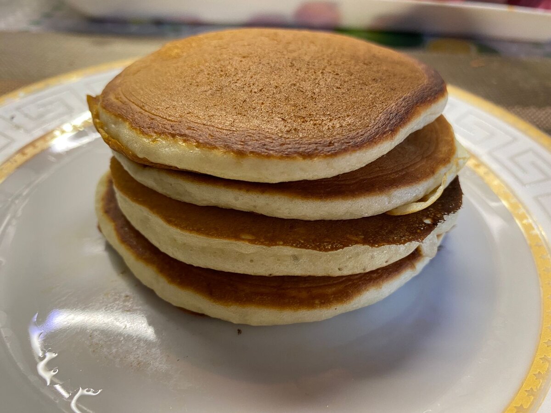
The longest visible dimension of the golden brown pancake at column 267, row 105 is 11.6 centimetres.
